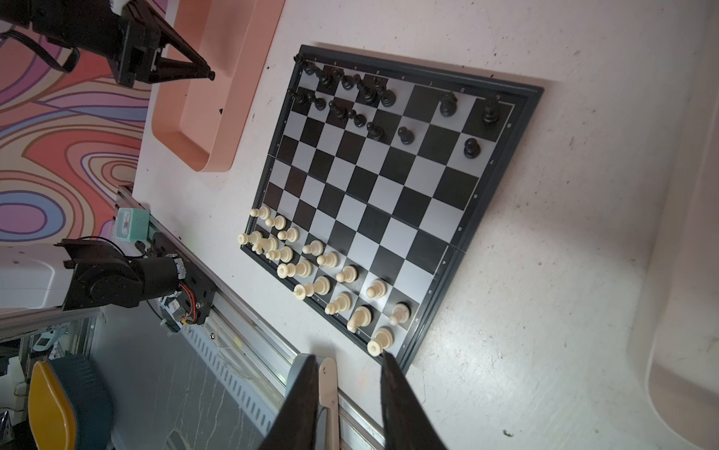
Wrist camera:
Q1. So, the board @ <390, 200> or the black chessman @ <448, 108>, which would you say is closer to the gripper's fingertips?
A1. the board

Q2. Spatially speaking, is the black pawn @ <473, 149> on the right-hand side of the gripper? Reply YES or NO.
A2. YES

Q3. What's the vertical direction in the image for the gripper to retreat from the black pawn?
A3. down

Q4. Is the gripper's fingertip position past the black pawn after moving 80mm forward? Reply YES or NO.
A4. NO

